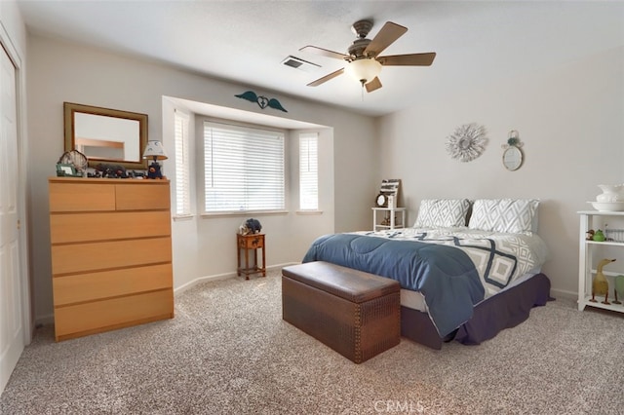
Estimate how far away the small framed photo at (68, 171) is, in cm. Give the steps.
Edge pixels: (56, 172), (80, 173)
True span ≈ 18.8 cm
Span in pixels = √((80 − 56)² + (173 − 172)²) = 24 px
Focal length ≈ 300 px
Distance = focal length × true span / span in pixels = 300 × 18.8 / 24 = 235.0 cm
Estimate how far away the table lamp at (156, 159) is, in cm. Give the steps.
Edge pixels: (151, 140), (160, 178)
True span ≈ 36.0 cm
Span in pixels = √((160 − 151)² + (178 − 140)²) = 39 px
Distance = focal length × true span / span in pixels = 300 × 36.0 / 39 = 276.9 cm
